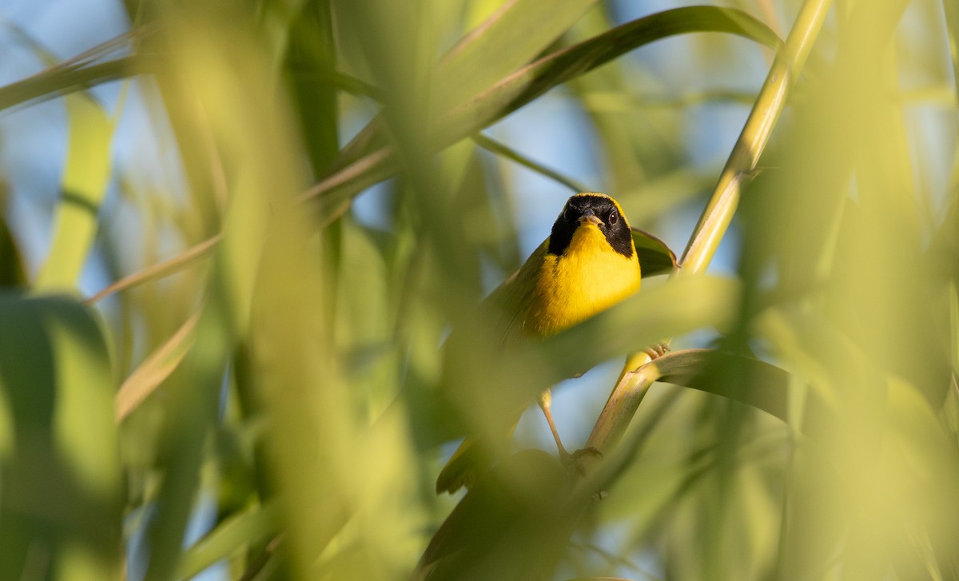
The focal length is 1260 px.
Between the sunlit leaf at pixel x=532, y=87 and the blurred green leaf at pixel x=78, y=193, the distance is 18.8 cm.
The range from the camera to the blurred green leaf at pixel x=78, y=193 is 49.9 cm.
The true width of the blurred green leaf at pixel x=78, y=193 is 1.7 cm.
